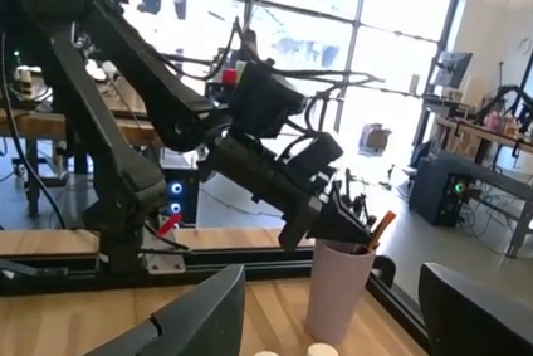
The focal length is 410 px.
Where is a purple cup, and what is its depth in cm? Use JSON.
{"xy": [340, 269], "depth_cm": 48.6}
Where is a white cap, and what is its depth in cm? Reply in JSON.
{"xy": [323, 355], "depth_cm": 34.9}
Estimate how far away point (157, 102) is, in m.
0.46
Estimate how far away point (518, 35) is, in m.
4.09
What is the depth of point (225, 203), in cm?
324.2
